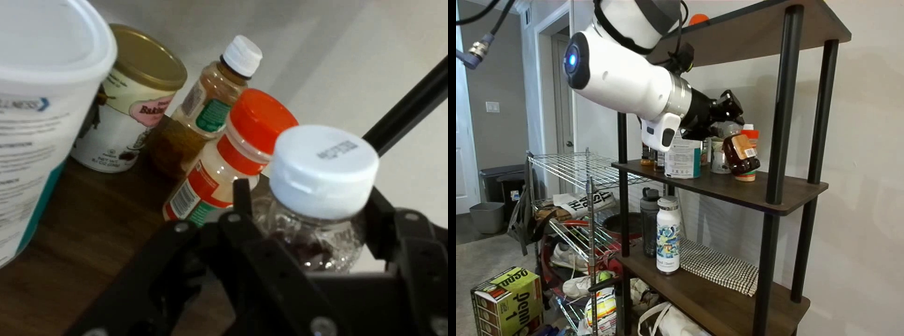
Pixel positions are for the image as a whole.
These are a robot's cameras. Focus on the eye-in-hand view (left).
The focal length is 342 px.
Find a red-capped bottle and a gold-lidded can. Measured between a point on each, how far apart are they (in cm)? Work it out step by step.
Red-capped bottle: at (221, 173), depth: about 25.1 cm
Gold-lidded can: at (128, 102), depth: about 24.8 cm
Offset in the image plane: about 8.4 cm
Depth offset = 25.1 - 24.8 = 0.3 cm
Distance = sqrt(offset in the image plane^2 + depth offset^2) = sqrt(8.4^2 + 0.3^2) = 8.4 cm
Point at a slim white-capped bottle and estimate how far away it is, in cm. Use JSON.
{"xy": [211, 102], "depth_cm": 28.7}
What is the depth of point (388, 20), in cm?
43.6
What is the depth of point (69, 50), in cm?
14.0
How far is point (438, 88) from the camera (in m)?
0.320
